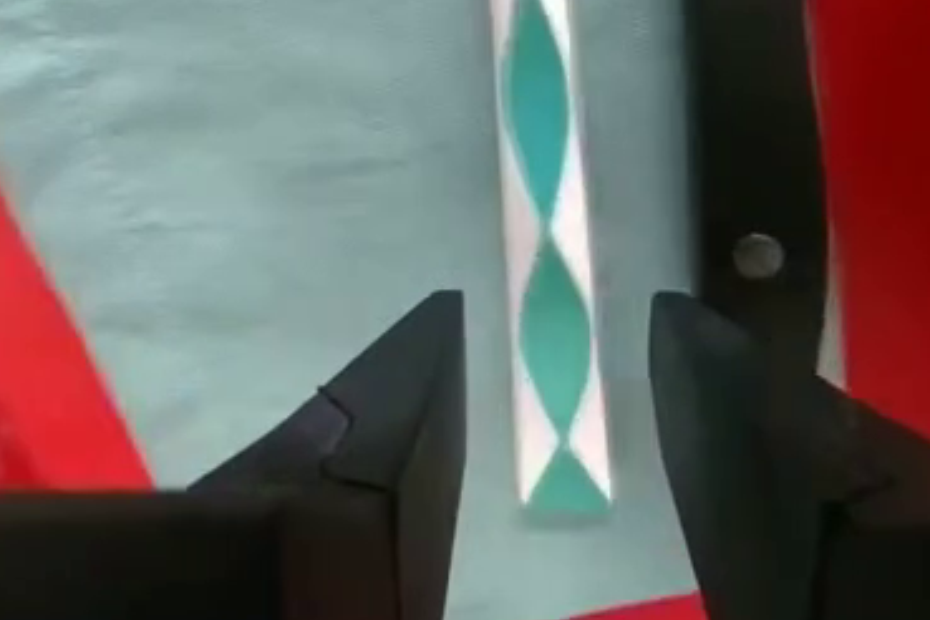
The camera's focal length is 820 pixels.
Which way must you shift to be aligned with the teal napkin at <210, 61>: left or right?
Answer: left
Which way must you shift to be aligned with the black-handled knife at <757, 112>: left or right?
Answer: right
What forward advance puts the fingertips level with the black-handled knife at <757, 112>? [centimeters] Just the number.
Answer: 0.7
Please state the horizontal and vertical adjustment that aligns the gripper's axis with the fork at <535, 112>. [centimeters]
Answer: left 0.5, up 2.8
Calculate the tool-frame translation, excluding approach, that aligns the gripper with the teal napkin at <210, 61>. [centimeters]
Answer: left 5.1, up 3.3
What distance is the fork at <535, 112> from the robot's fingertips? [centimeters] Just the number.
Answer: 3.1
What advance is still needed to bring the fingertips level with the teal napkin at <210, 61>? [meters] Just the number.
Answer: 0.020
